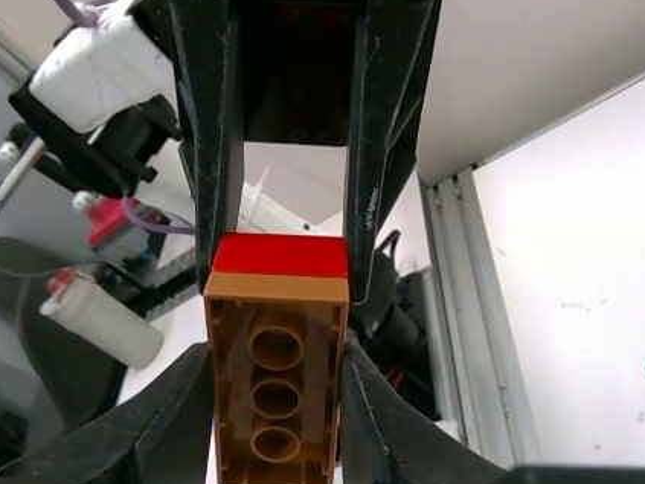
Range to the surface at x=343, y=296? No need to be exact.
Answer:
Around 13 centimeters
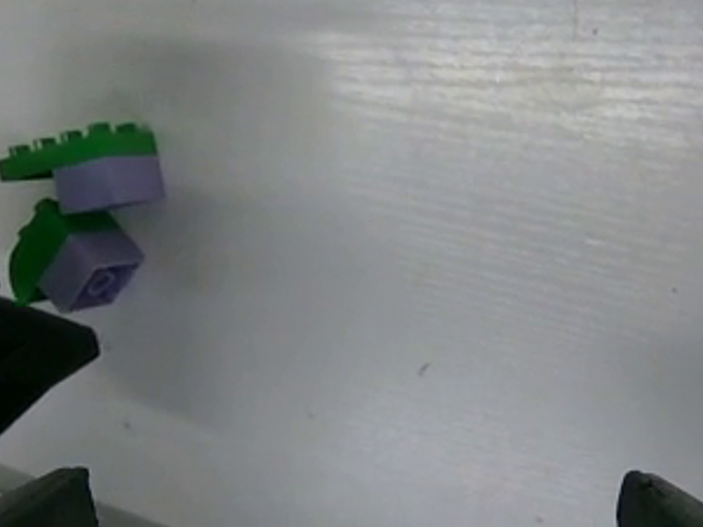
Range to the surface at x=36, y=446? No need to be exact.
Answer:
Around 47 centimeters
